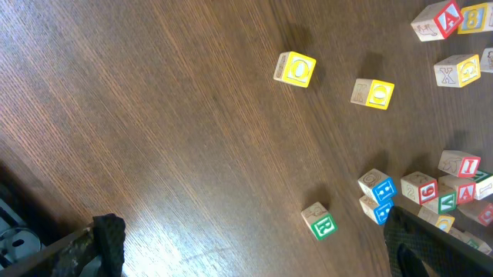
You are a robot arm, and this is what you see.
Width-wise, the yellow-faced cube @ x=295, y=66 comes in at 3.8 centimeters.
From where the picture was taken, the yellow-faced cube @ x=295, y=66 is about 25.7 centimeters away.
